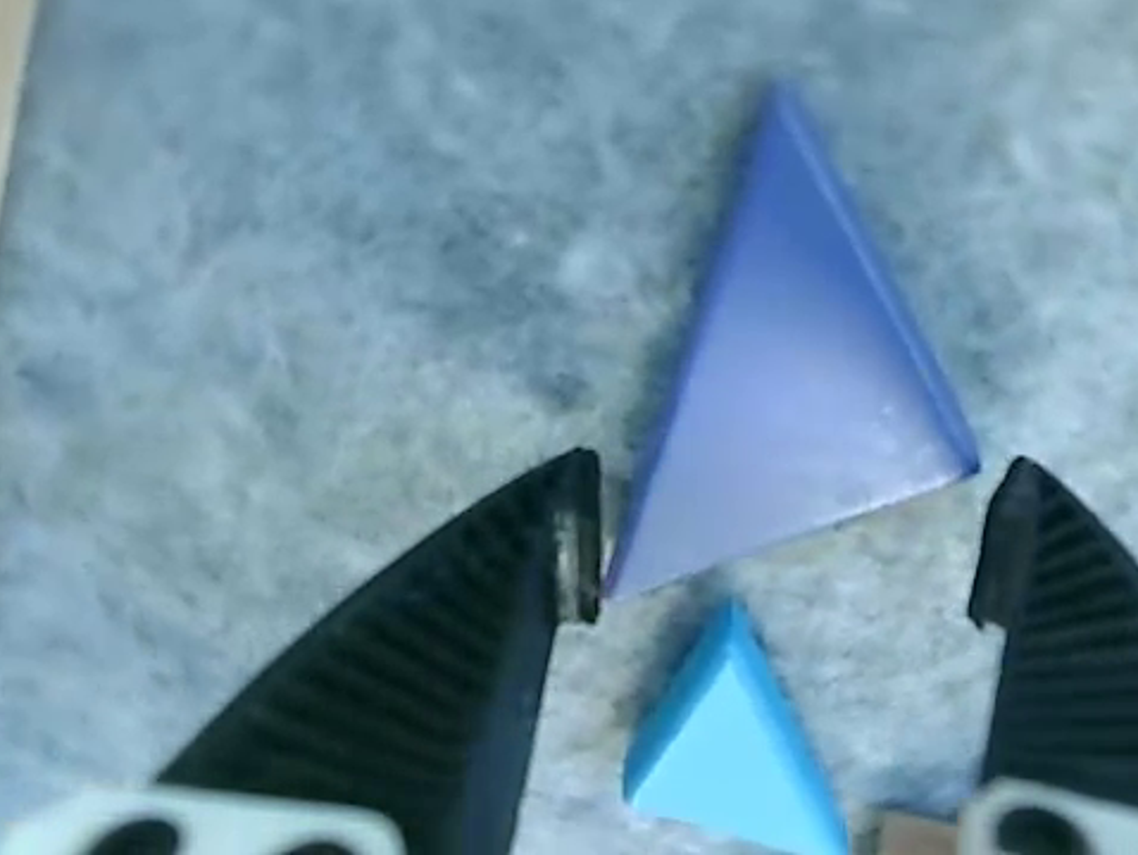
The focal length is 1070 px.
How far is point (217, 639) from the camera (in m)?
0.146
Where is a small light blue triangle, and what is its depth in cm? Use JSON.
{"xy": [724, 749], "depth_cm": 13.7}
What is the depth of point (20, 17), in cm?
10.4
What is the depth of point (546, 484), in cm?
11.3
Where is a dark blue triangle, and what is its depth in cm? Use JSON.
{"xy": [808, 367], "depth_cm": 11.5}
